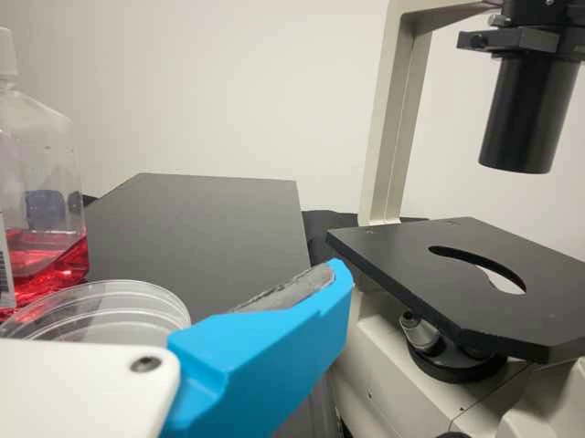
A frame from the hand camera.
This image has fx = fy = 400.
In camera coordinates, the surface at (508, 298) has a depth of 26.1 cm.
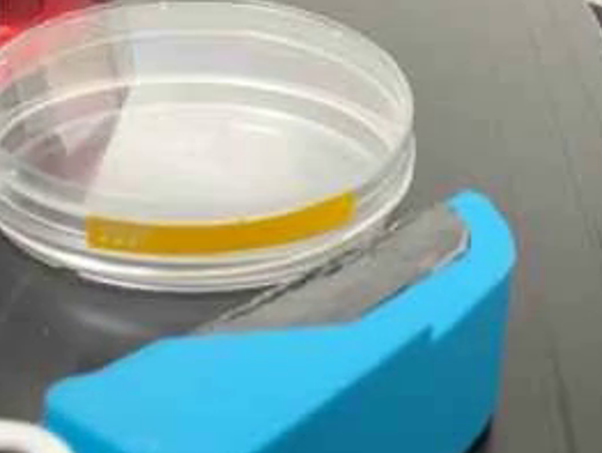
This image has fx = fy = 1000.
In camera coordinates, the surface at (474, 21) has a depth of 36.0 cm.
